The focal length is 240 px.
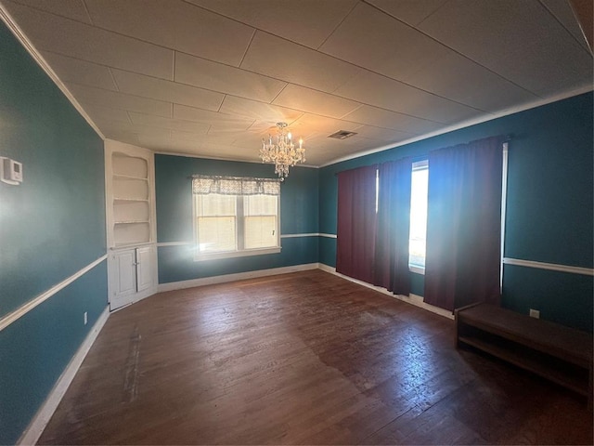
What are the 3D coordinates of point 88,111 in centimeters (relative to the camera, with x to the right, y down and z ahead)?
(-218, -116, 248)

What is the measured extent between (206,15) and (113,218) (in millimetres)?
3360

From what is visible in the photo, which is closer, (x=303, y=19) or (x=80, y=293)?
(x=303, y=19)

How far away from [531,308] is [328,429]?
244 centimetres

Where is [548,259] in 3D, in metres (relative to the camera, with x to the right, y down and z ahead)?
(2.47, 0.36, 2.33)

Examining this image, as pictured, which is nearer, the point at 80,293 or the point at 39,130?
the point at 39,130

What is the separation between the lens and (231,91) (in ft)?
6.75

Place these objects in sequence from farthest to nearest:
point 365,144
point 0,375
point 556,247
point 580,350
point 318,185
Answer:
point 318,185 > point 365,144 > point 556,247 > point 580,350 > point 0,375

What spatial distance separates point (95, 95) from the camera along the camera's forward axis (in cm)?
212

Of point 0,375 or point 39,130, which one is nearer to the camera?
point 0,375

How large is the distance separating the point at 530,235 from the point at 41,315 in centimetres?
425

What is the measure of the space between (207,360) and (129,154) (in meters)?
3.32

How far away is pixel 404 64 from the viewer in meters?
1.70

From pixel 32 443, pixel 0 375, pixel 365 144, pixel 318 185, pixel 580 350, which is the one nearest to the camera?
pixel 0 375

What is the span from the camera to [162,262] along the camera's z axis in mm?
4238

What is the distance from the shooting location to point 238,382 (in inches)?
77.4

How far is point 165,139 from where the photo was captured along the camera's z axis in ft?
11.3

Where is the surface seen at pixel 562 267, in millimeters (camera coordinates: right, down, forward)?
(2513, 417, 2242)

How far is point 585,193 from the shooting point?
2.12 meters

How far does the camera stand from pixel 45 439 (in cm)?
147

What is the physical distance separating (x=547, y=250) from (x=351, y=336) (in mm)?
2144

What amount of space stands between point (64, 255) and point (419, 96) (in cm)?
339

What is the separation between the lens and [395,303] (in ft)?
12.0
